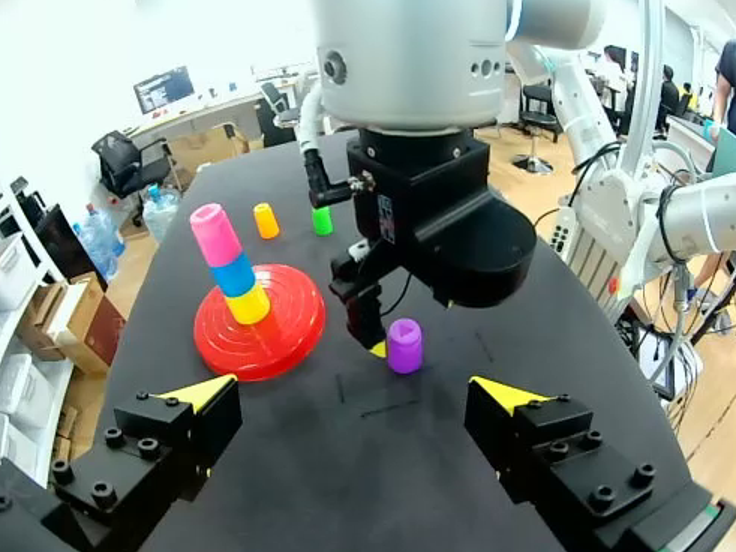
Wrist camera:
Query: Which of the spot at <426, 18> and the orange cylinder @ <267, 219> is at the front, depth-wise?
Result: the spot at <426, 18>
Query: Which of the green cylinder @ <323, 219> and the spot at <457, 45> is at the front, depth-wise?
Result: the spot at <457, 45>
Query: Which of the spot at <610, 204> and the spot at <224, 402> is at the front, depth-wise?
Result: the spot at <224, 402>
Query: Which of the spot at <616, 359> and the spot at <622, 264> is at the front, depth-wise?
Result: the spot at <616, 359>
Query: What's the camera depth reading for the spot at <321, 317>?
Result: ~14.7 inches
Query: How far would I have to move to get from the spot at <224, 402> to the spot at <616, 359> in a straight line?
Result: ~15.2 inches
